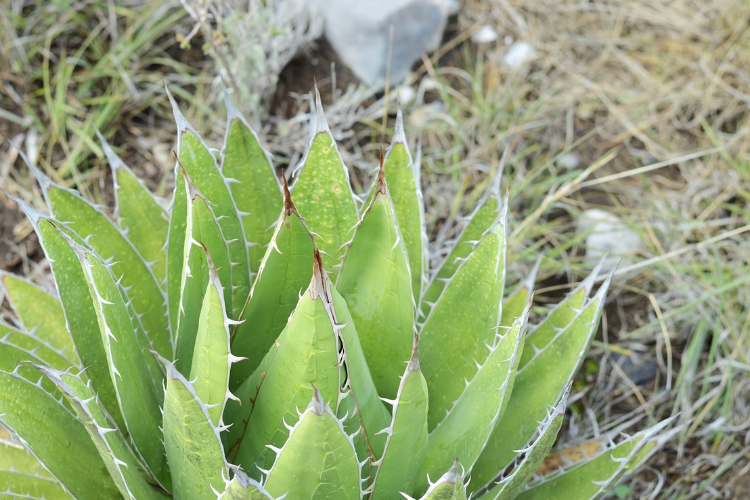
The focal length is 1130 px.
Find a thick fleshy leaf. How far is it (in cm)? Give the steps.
Pixel: (379, 291)
Opposite edges: (381, 158), (388, 397)
Span in the image = sqrt((388 - 381)**2 + (397 - 158)**2) = 239 px
Physical span ~ 17.5 cm
Distance from the camera = focal length * physical span / span in the image = 1130 * 17.5 / 239 = 82.7 cm
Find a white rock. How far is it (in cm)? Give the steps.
Pixel: (606, 238)
Opposite edges: (579, 217), (631, 254)
Span in the image = sqrt((631 - 579)**2 + (254 - 217)**2) = 64 px
Physical span ~ 6.9 cm
Distance from the camera = focal length * physical span / span in the image = 1130 * 6.9 / 64 = 121.8 cm
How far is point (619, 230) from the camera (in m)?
1.210
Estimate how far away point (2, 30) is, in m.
1.313
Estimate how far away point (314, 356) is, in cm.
72.9
